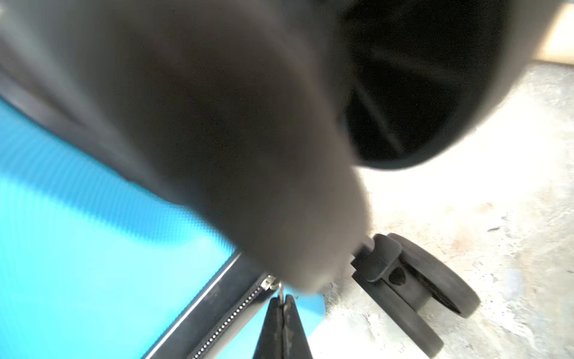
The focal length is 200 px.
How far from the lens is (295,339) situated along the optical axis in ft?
0.220

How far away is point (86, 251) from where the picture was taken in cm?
6.2

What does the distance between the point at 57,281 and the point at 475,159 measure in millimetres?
268

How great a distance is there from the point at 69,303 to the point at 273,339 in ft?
0.220

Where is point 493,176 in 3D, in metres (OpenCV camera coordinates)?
(0.174, -0.012, 0.161)

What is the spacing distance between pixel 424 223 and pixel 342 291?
0.089 m

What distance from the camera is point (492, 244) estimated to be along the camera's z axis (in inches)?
5.64

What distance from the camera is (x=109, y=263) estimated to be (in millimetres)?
67

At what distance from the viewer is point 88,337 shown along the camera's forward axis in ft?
0.232

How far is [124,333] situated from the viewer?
0.079 metres

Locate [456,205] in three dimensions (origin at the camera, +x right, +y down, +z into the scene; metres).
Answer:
(0.148, 0.010, 0.165)

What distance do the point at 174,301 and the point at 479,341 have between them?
0.593ft

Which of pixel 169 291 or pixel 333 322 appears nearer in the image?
pixel 169 291

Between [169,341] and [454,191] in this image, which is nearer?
[169,341]

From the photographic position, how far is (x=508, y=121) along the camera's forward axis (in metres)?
0.173

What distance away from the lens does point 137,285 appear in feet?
0.249

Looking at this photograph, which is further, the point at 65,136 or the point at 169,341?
the point at 169,341

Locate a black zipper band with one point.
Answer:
[230,320]
